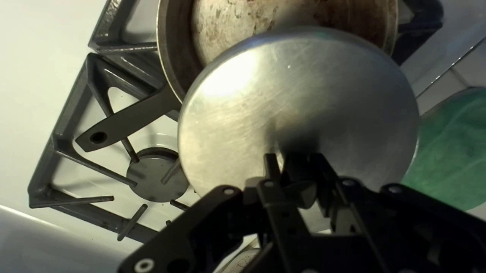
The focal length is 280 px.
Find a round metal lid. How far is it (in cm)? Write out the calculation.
Location: (302, 91)
Opposite edges: (181, 113), (416, 107)
Size in pixels = √((416 − 181)² + (113 − 107)²) = 235 px
Actual size ≈ 13.1 cm
Distance from the camera = focal length × actual size ÷ size in pixels = 280 × 13.1 ÷ 235 = 15.6 cm
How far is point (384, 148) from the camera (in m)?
0.168
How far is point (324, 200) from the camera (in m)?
0.142
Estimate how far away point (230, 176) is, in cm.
18.2
